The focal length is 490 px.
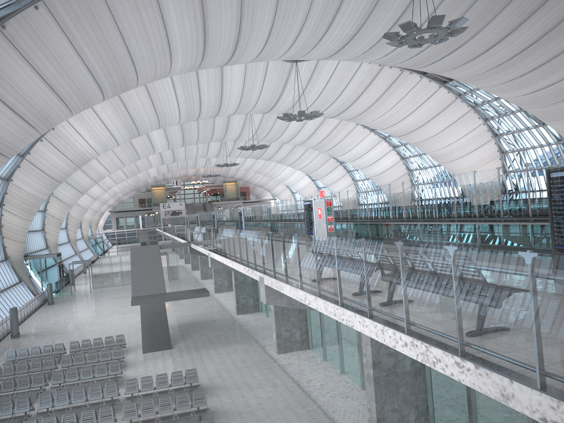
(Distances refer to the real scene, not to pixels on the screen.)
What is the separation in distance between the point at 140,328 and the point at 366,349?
20.3m

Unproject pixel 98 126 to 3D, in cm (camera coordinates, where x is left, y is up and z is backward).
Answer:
(1542, 710, -4100)

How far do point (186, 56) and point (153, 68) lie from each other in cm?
204

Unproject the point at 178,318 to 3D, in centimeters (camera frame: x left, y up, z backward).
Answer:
(684, -702, -3217)

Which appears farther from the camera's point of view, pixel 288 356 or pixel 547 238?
pixel 288 356

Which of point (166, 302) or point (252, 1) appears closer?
point (252, 1)

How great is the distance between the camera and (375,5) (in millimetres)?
27657

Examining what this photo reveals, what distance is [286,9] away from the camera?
26.6 meters

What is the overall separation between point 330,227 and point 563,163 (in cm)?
807

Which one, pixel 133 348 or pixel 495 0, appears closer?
pixel 133 348

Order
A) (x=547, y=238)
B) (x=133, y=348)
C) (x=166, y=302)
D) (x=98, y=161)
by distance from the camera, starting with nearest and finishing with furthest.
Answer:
(x=547, y=238)
(x=133, y=348)
(x=166, y=302)
(x=98, y=161)

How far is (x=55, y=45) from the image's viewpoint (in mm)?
22519

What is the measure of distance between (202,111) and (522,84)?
27.3 metres

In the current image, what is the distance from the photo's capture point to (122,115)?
136 feet

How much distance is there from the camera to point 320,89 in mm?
46405

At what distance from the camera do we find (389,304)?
5903 millimetres

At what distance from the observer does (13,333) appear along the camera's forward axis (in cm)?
2991

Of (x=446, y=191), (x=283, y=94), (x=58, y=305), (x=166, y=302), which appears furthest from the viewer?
(x=283, y=94)

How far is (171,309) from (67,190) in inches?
1206

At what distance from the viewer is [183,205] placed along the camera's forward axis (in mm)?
31255

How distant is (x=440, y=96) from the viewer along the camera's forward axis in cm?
4784

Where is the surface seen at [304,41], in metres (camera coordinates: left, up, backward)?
(-1.39, 10.58, -30.40)

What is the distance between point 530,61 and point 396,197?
73.1 ft
